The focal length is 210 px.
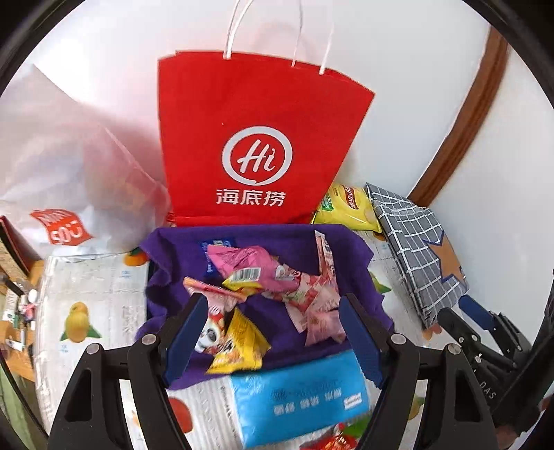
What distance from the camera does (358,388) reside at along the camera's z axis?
0.632ft

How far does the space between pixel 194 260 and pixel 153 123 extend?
232 millimetres

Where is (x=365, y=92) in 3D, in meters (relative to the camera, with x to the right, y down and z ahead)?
(0.101, -0.164, 0.177)

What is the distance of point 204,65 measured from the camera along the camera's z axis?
13.5 cm

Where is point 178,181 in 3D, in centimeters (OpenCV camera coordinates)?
(-11.9, -7.4, 24.1)

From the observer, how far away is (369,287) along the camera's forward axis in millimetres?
312

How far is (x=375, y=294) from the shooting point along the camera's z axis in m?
0.30

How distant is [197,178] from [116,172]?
0.365ft

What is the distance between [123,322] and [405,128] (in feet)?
2.18

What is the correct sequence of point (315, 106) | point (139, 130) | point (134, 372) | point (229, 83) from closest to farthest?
point (134, 372)
point (229, 83)
point (315, 106)
point (139, 130)

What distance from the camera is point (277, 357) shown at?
0.818 feet

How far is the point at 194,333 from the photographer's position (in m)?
0.09

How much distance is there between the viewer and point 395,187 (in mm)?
550

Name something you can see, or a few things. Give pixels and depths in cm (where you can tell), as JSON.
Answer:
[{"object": "white plastic bag", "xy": [69, 156]}, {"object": "purple cloth", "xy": [305, 242], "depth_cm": 36.7}, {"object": "yellow packet", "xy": [242, 343], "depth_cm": 19.8}, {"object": "red paper bag", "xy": [256, 138], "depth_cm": 21.8}, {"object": "pink packet", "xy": [242, 258], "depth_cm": 26.8}, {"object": "blue tissue pack", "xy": [298, 398], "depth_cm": 17.6}]

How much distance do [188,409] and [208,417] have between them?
2.7cm

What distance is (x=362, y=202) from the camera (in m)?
0.43

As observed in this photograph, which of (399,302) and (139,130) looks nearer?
(139,130)

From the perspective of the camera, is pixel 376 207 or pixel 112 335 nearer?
pixel 112 335
